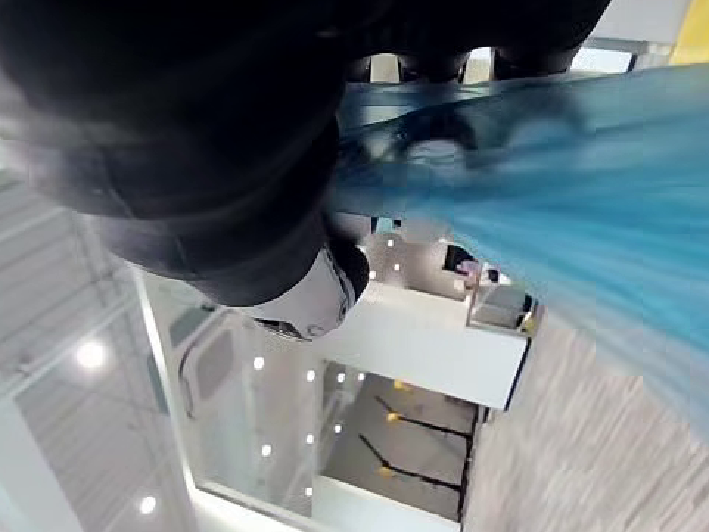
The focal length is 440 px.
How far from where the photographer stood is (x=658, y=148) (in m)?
0.073

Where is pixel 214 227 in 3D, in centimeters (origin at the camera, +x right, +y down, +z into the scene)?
(-2.4, -0.7, 7.7)

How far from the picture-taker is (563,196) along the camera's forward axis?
2.92 inches

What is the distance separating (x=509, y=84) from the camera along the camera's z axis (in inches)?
4.23

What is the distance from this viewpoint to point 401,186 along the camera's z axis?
0.321 feet

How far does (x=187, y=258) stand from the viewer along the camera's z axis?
82mm

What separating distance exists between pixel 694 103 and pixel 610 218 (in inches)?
1.22

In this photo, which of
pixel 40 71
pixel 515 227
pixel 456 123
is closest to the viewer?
pixel 40 71

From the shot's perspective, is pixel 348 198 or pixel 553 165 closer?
pixel 553 165

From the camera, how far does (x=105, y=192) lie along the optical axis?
6.4 centimetres

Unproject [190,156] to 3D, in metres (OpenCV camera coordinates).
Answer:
(-0.021, -0.014, 0.058)

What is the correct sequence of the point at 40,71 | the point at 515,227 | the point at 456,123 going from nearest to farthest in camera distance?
the point at 40,71, the point at 515,227, the point at 456,123

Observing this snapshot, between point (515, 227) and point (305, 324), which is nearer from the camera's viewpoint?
point (515, 227)

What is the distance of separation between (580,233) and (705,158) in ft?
0.069

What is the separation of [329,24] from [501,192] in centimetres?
4.4

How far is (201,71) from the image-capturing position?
0.167 ft

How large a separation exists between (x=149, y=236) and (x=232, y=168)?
0.028 meters

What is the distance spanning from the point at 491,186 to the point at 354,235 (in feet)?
0.187

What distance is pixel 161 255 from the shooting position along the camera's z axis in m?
0.082

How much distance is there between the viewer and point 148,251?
8.2 centimetres

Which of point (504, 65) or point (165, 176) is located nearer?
point (165, 176)

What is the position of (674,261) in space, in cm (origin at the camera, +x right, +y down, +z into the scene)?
(4.2, -0.1, 5.8)

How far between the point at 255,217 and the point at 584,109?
6.9 centimetres
